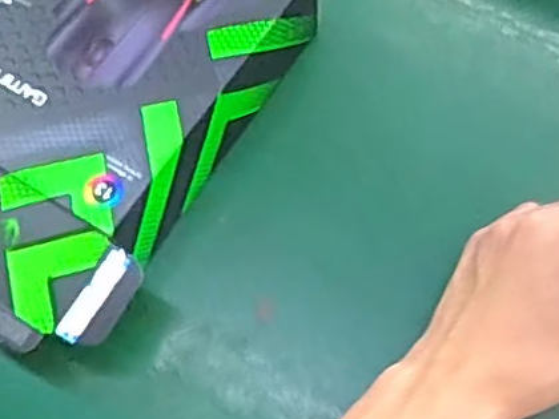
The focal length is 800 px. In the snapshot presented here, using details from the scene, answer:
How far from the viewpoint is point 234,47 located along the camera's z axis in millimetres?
419

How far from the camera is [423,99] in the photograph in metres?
0.47

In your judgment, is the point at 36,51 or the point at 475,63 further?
the point at 475,63

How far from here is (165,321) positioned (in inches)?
16.52

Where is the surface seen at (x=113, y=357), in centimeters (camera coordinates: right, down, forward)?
(-8.3, 7.4, 41.4)

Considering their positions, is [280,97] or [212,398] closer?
[212,398]

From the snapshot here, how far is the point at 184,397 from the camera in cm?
40.7

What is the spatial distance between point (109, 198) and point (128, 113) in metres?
0.05

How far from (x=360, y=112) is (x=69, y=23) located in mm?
166

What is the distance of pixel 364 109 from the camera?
46.7cm

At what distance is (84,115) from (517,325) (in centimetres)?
23.1

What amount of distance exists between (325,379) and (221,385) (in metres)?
0.05

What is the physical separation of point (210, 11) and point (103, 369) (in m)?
0.19

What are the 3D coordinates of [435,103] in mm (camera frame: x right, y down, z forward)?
(92, -63, 468)

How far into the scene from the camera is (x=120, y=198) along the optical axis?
1.280 feet

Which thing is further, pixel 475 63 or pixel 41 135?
pixel 475 63

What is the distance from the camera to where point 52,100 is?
1.352ft

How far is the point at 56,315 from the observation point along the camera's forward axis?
1.245ft

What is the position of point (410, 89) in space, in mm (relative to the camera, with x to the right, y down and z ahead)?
(77, -71, 468)

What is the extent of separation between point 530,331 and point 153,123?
0.20m

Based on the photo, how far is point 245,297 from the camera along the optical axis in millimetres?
424
